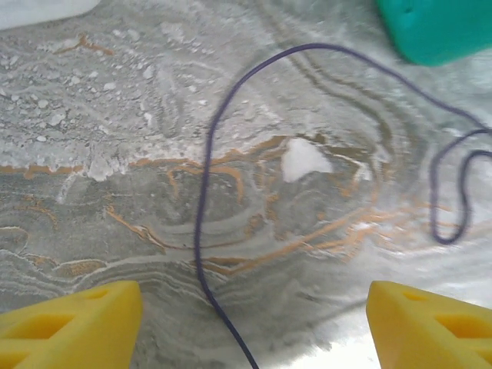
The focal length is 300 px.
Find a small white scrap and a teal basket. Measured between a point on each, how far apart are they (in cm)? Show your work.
Small white scrap: pixel (303, 157), depth ≈ 12.6 cm
Teal basket: pixel (434, 32), depth ≈ 11.5 cm
Offset in the image plane ≈ 6.8 cm
Depth offset = 12.6 - 11.5 = 1.1 cm
Distance = sqrt(offset in the image plane^2 + depth offset^2) = sqrt(6.8^2 + 1.1^2) = 6.9 cm
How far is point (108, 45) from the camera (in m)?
0.118
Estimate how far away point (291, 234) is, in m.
0.121
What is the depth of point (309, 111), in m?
0.129
